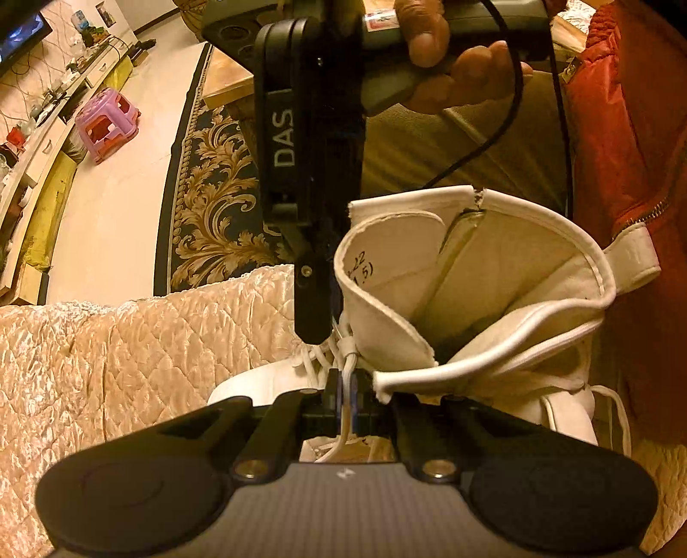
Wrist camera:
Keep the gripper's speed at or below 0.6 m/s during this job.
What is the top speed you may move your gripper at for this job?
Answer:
My gripper may move at up to 0.6 m/s.
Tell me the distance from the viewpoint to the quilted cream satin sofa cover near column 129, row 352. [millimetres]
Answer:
About 345 millimetres.
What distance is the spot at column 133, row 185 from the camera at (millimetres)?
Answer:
About 1054 millimetres.
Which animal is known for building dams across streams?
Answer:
The beaver.
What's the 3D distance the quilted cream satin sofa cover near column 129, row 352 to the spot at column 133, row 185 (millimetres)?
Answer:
About 1083 millimetres.
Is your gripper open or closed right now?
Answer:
My gripper looks nearly closed, with its jaws close together around the shoe's lace.
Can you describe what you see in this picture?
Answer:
A white lace-up high-top shoe is right in front of my black gripper above a shiny quilted cream cover, with a person's hand holding another black device marked DAS, and a patterned rug and a pink stool on the floor beyond.
